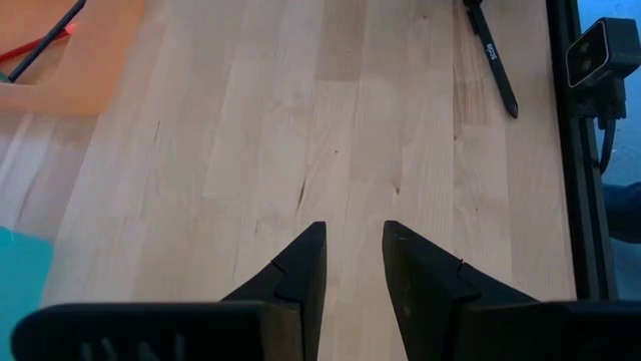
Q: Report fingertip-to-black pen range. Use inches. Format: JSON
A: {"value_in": 12.9}
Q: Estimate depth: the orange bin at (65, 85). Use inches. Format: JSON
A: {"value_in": 12.1}
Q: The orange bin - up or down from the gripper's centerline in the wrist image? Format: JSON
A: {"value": "up"}
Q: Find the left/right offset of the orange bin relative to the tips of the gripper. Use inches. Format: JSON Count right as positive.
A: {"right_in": -10.2}
